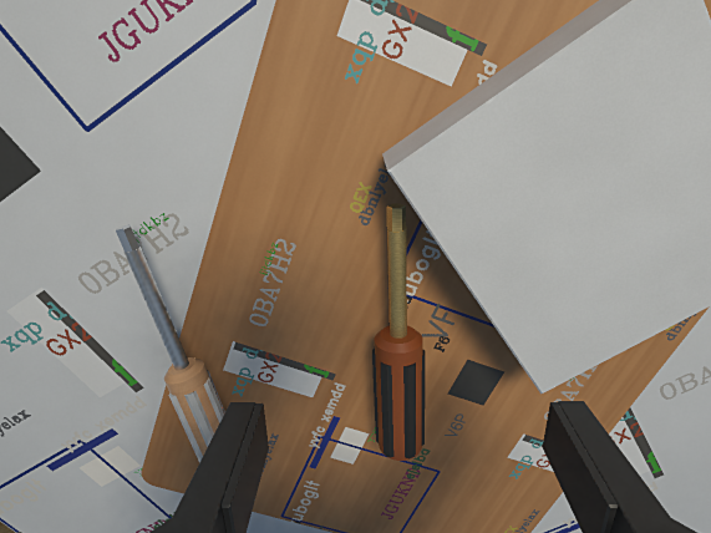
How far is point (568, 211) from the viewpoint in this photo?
0.517 feet

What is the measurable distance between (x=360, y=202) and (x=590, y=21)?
0.342 ft

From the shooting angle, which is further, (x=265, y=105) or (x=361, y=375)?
(x=361, y=375)

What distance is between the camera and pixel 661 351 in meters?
0.224

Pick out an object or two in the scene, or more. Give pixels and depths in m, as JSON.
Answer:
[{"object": "screwdriver", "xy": [399, 358], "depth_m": 0.198}, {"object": "box", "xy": [595, 181], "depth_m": 0.153}]

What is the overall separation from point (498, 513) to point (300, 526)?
0.121m

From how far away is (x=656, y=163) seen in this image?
0.151 metres

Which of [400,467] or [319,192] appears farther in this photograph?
[400,467]

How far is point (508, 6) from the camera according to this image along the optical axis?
0.533 ft

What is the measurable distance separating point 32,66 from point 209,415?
0.166 m

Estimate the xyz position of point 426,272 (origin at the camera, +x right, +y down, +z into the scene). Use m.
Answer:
(0.033, 0.002, 0.207)

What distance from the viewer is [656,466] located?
0.258 m

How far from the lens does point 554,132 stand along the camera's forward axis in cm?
14.6

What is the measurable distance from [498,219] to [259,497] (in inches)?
8.48

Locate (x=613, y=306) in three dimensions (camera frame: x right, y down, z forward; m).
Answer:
(0.101, 0.016, 0.173)

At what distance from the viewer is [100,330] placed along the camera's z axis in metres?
0.222

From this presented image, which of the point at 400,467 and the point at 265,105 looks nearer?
the point at 265,105

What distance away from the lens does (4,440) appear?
25.1cm
